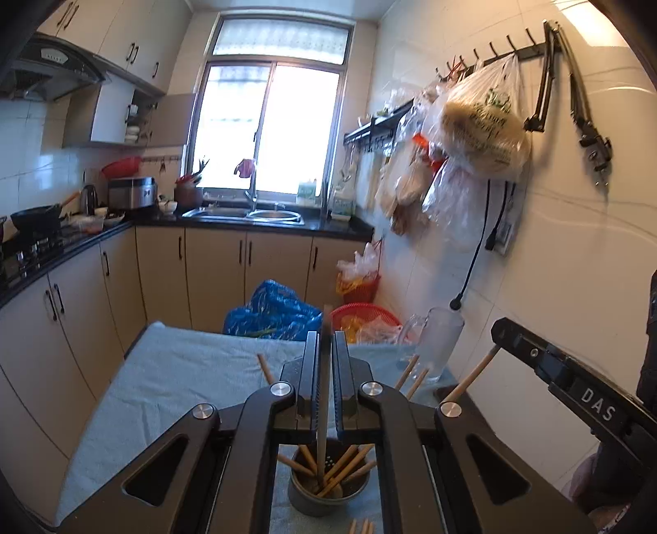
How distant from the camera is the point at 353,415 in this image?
0.068m

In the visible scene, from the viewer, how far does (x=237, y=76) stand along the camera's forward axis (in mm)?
1489

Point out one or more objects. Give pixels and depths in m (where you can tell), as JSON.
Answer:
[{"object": "glass mug", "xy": [439, 341]}, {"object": "wooden chopstick", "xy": [325, 394]}, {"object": "blue cloth", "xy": [173, 382], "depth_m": 0.361}, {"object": "grey utensil cup", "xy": [327, 503]}]

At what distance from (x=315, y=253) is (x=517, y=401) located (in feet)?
3.989

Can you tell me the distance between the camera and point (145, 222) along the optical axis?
1177mm

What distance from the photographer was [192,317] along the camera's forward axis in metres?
1.446

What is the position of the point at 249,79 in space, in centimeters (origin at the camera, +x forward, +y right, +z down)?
(152.0, -61.8, -156.0)

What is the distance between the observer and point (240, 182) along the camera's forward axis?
5.917 ft

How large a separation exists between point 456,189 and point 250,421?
71.4cm

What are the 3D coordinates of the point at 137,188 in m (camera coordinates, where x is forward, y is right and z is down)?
(1.104, -1.099, -0.495)

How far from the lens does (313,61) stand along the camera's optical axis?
151.0 cm

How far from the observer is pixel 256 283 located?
1.429 m

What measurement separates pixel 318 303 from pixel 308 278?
18.2 centimetres

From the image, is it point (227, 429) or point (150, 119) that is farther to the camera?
point (150, 119)

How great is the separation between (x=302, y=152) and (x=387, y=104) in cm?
107.5

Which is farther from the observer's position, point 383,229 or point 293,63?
point 293,63

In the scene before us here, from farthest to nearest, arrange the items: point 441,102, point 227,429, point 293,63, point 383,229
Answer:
1. point 293,63
2. point 383,229
3. point 441,102
4. point 227,429

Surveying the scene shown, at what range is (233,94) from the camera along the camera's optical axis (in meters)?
1.547
